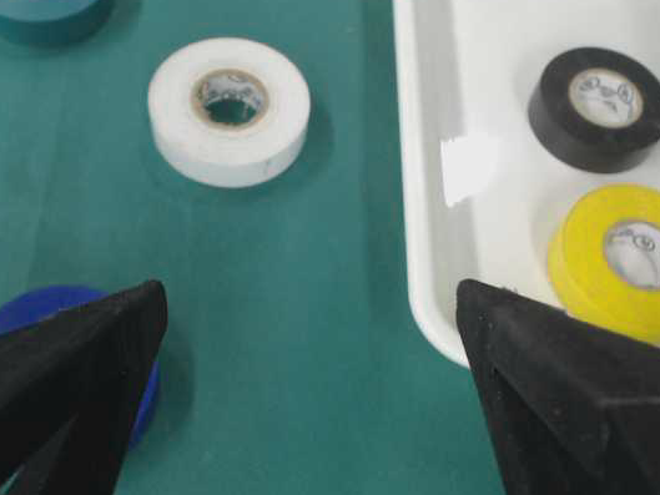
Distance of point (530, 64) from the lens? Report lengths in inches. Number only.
17.1
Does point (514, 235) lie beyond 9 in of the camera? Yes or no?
yes
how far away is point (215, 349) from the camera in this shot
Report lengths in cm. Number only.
33.7
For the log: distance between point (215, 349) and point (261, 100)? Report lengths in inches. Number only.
4.9
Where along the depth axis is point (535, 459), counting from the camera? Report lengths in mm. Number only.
123
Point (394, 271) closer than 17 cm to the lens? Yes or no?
no
